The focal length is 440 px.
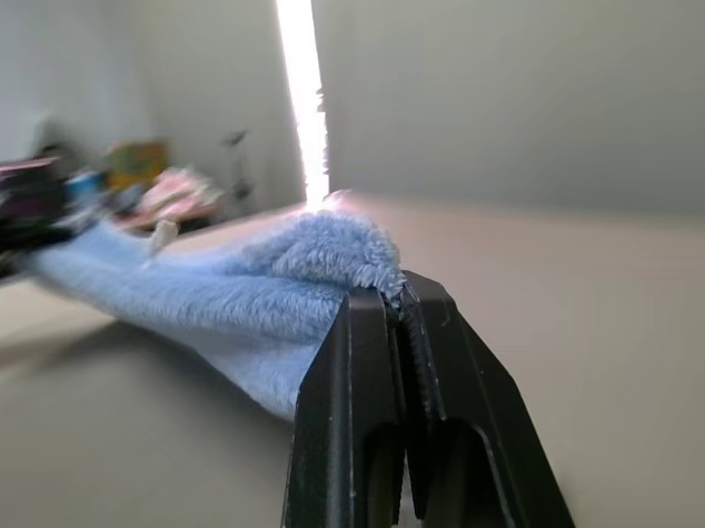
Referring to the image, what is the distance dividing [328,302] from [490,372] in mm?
52

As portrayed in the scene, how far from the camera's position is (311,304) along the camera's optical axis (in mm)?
112

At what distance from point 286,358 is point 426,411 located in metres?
0.065

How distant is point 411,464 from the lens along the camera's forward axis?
6.7 centimetres

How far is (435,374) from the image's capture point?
63 mm

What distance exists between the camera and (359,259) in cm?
10.0

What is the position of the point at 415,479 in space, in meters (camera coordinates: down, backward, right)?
(0.033, -0.067, 0.010)

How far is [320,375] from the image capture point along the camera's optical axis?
66mm

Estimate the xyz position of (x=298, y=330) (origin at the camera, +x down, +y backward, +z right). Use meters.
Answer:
(0.017, -0.115, -0.014)

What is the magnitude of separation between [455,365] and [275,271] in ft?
0.222

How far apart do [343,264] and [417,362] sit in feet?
0.125

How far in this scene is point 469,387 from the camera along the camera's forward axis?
2.46 inches

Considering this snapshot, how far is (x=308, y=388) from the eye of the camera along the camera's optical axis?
6.5cm

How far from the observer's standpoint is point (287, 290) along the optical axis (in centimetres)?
11.7

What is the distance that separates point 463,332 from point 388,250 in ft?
0.107

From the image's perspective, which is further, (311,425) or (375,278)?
(375,278)

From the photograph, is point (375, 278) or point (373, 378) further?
point (375, 278)

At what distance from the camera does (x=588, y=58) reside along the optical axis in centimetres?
80.8

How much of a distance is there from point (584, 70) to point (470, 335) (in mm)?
928

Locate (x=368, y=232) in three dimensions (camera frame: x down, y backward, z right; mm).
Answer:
(-7, -103, 4)
